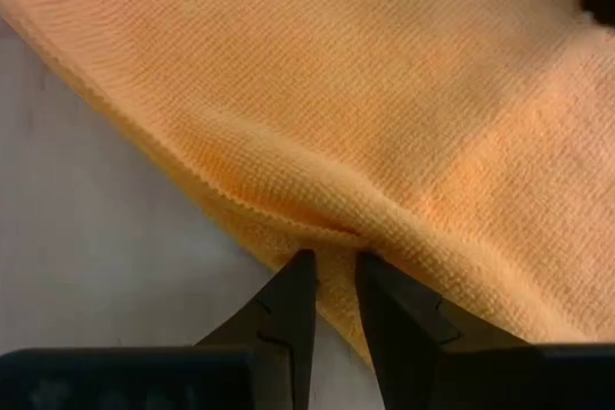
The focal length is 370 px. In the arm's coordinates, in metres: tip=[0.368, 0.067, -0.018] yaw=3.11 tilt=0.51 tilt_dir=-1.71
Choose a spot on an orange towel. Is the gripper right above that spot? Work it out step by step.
Orange towel: pixel (439, 131)
Going straight down, the gripper lands at: (345, 267)
Error right in the image ≈ 0.029 m
Error up in the image ≈ 0.041 m
Image right, in the arm's axes = (cos(yaw), sin(yaw)) = (cos(3.11), sin(3.11)) = (-1.000, 0.032)
Image up, in the arm's axes = (-sin(yaw), cos(yaw)) = (-0.032, -1.000)
Move = error right × image right + error up × image up = 0.029 × (-1.000, 0.032) + 0.041 × (-0.032, -1.000) = (-0.030, -0.040) m
Goal = tip + move = (0.368, 0.067) + (-0.030, -0.040) = (0.338, 0.027) m
Distance to move = √((-0.030)² + (-0.040)²) = 0.050 m
Lined up (within 0.02 m)? 0.050 ≥ 0.02, so no
